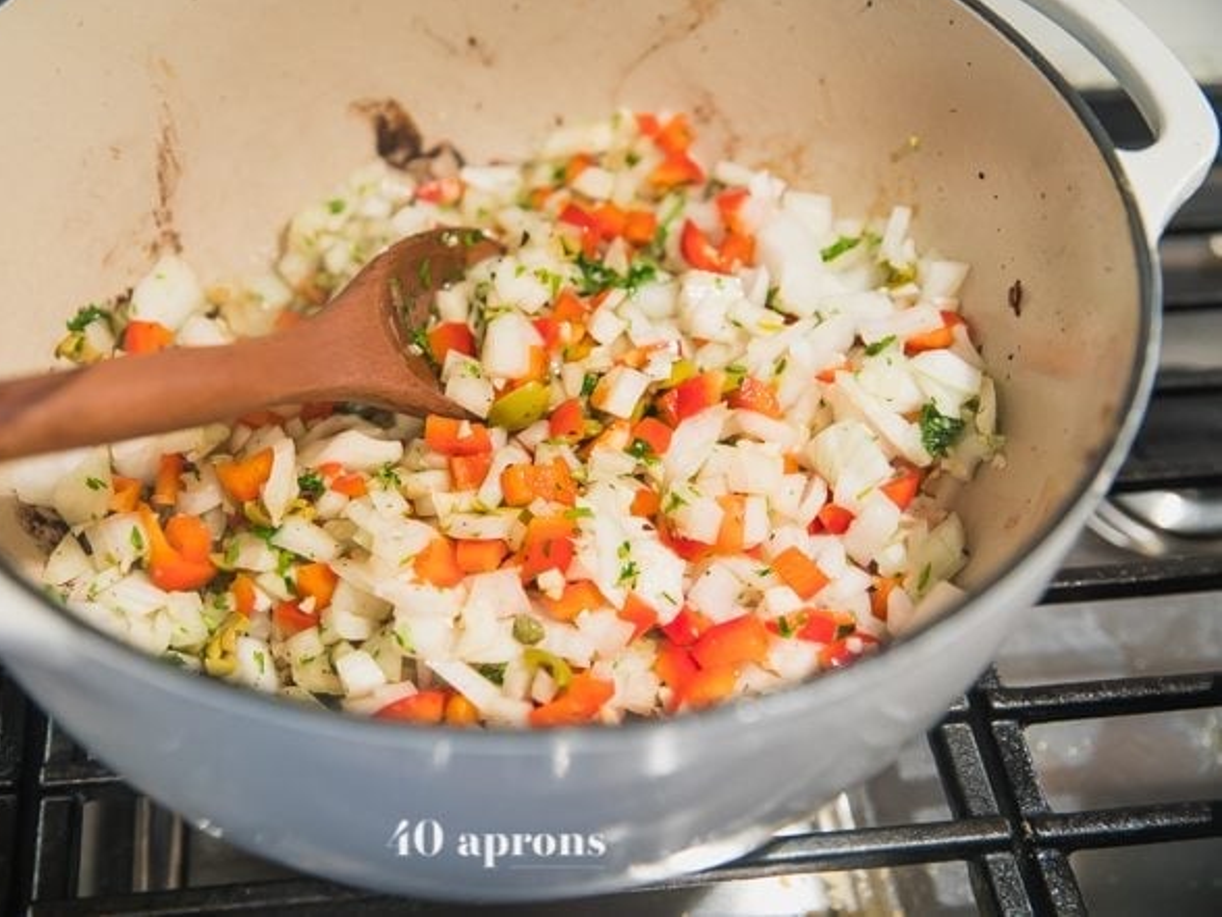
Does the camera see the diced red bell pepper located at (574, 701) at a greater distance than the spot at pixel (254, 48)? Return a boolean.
False

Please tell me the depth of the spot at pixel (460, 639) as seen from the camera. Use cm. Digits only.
42.0

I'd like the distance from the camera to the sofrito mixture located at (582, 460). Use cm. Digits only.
45.4

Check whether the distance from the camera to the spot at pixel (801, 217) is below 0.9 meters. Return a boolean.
True

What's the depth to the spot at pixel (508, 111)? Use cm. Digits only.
51.5

